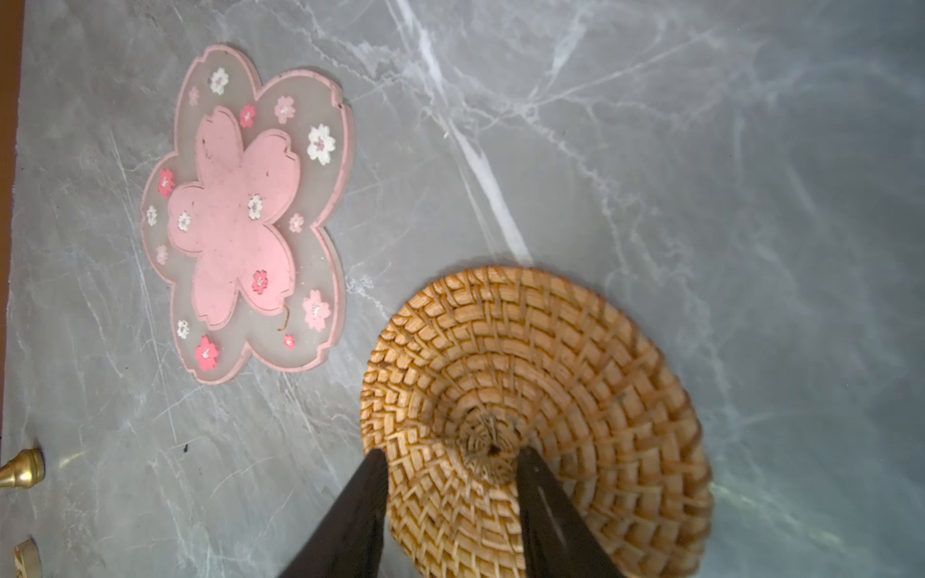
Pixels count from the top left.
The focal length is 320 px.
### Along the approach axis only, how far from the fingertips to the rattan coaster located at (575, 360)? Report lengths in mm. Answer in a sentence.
To be level with the rattan coaster located at (575, 360), the gripper must still advance 11 millimetres.

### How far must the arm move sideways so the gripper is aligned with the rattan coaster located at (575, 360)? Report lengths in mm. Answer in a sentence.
Compared with the fingertips, the rattan coaster located at (575, 360) sits off to the side by 34 millimetres right.

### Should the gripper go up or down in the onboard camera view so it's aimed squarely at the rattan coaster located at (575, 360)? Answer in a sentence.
To aim directly at the rattan coaster located at (575, 360), the end effector must shift, in its own camera frame, up.

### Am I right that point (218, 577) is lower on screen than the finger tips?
Yes.

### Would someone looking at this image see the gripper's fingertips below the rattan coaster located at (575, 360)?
Yes.

